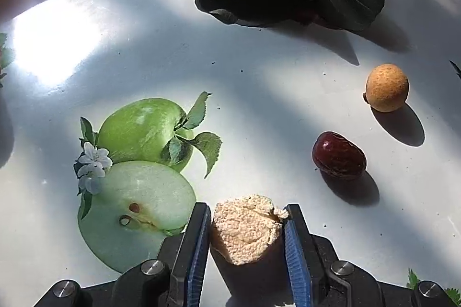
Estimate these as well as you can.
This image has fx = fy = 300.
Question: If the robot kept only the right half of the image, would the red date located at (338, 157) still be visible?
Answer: yes

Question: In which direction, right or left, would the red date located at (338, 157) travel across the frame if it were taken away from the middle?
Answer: right

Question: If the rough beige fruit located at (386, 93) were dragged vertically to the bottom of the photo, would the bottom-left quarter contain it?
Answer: no

